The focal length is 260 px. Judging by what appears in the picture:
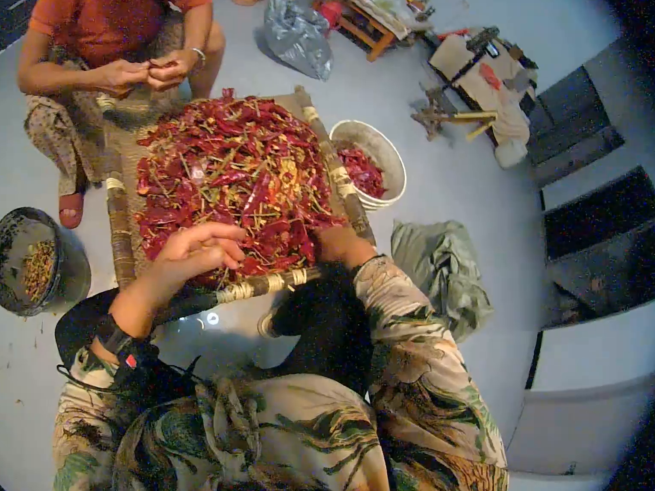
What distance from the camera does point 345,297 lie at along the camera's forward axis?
1.627 ft

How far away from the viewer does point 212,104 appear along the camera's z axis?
0.56 m

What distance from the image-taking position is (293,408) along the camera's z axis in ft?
0.75

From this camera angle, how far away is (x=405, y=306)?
1.231 feet

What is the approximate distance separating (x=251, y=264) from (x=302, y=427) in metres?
0.37

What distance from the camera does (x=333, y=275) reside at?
52.3 centimetres

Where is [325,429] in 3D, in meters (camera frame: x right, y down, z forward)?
(0.005, 0.171, 0.203)

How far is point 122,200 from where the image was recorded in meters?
0.38

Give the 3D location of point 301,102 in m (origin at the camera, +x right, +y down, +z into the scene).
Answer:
(-0.068, -0.454, 0.744)

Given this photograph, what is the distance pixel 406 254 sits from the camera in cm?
109.3

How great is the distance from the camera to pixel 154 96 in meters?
0.49

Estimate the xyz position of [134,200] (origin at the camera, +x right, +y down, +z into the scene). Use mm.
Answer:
(-384, -94, 422)

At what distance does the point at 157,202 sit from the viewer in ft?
1.43
